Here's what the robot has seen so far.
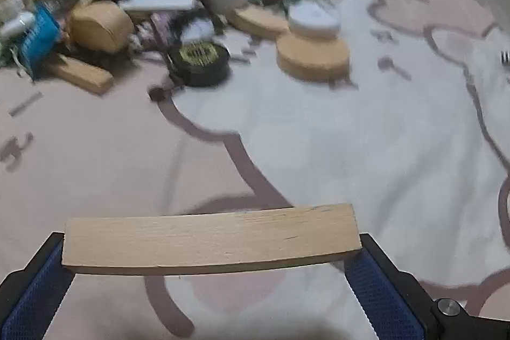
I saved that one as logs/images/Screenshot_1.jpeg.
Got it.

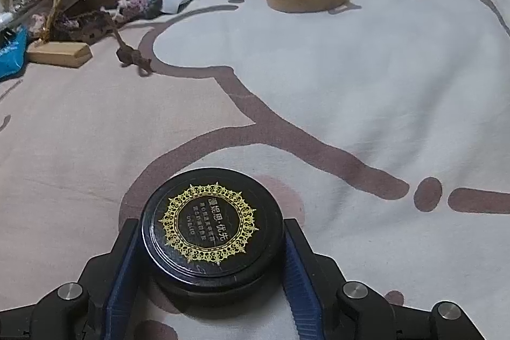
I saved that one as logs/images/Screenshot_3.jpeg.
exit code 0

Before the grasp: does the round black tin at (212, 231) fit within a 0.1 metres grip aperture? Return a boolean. True
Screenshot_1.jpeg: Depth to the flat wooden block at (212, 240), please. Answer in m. 0.098 metres.
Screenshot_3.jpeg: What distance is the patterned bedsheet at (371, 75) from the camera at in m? 0.158 metres.
